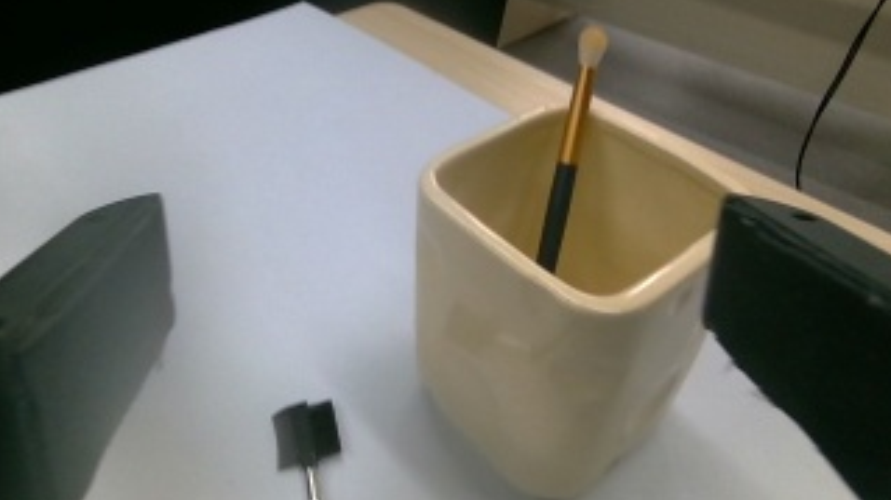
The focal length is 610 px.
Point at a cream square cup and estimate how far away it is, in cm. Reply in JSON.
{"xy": [557, 353], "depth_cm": 16.3}
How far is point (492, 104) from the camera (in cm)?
47.8
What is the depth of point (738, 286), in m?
0.084
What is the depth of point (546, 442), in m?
0.190
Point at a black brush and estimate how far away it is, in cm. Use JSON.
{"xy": [305, 423], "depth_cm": 24.2}
